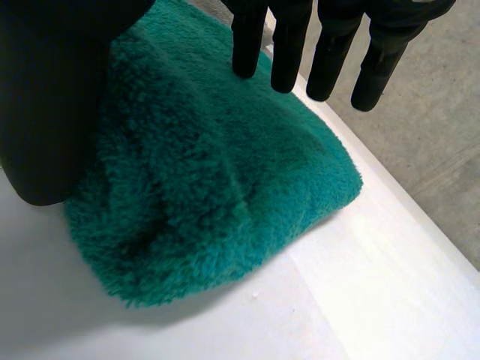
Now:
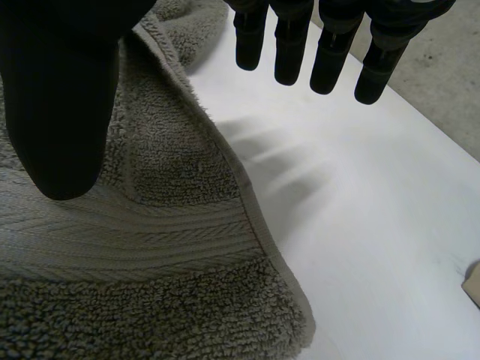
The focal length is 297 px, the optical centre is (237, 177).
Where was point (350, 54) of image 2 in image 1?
[442, 232]
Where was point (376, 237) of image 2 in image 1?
out of view
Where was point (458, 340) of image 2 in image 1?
out of view
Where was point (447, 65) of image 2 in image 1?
out of view
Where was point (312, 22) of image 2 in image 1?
[401, 186]
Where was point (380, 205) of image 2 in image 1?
out of view
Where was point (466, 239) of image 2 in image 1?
out of view
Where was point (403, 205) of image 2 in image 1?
out of view
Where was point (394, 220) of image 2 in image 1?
out of view
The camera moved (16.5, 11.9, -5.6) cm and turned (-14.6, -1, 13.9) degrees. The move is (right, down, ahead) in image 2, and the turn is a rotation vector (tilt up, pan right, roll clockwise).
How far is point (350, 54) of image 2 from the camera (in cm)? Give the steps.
Match in image 1: (442, 232)
Lens distortion: small
Corrected for the turn = (442, 232) rotated by (14.6, 1, -13.9) degrees = (449, 104)
Shift in x = 449 - 350 = 99 px
Pixels from centre = 449 - 237 = 212 px
Depth = (focal length * move right - pixels from centre * move ahead) / shift = (297 * 16.5 - 212 * (-5.6)) / 99 = (4900.5 - (-1187.2)) / 99 = 6087.7 / 99 = 61.5 cm
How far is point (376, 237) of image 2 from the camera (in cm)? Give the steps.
Match in image 1: out of view, so can't triangulate
Depth: about 21.6 cm
